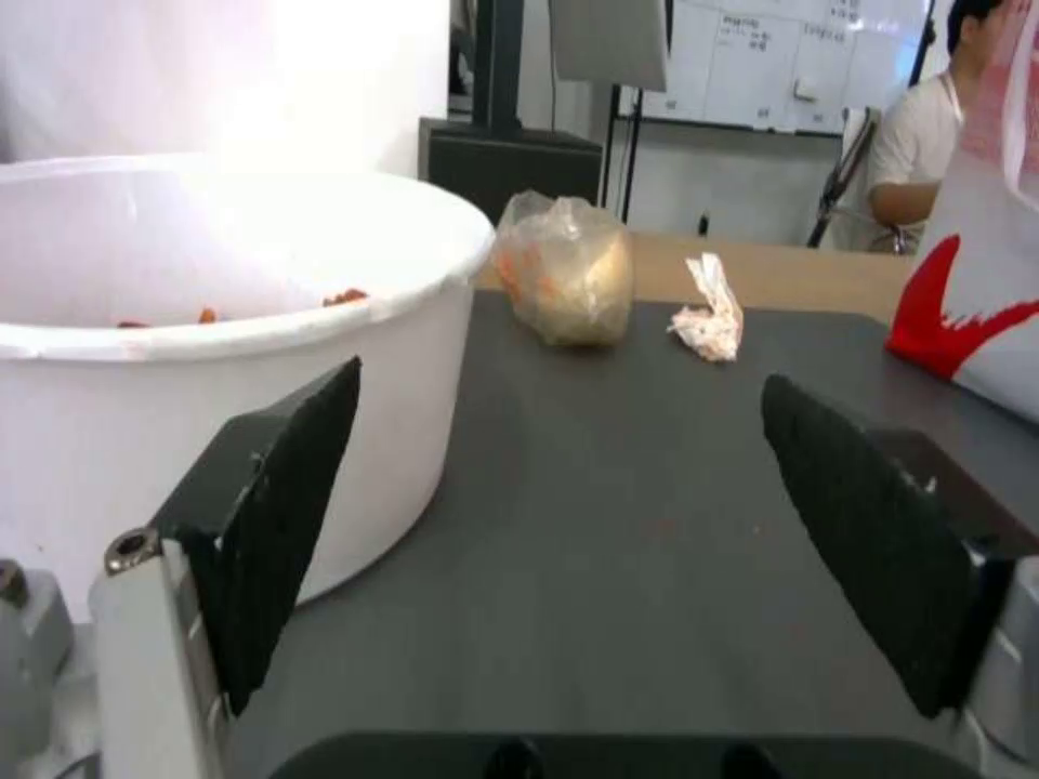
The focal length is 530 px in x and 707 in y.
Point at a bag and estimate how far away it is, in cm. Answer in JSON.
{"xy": [561, 252], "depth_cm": 35.8}
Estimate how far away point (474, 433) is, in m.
0.285
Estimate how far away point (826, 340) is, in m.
0.468
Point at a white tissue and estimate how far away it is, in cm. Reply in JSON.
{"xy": [709, 328], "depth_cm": 40.1}
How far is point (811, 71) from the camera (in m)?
2.781
